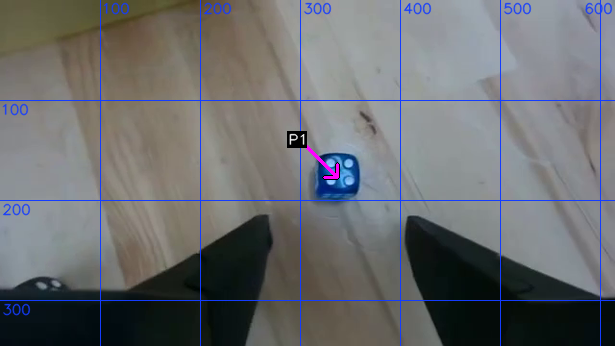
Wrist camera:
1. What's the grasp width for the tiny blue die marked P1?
1.5 cm wide.
